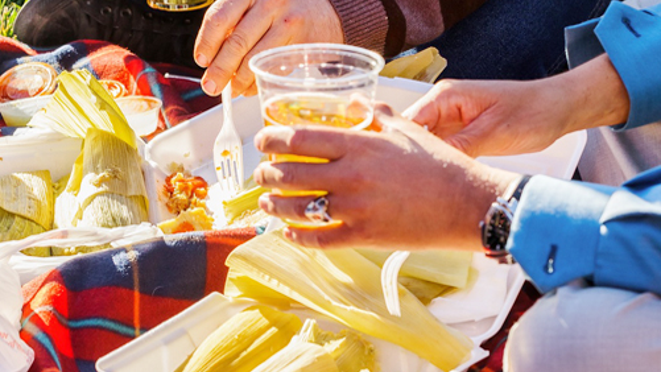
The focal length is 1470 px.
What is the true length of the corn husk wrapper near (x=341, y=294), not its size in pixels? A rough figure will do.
7 inches
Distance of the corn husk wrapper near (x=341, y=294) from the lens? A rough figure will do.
40 inches
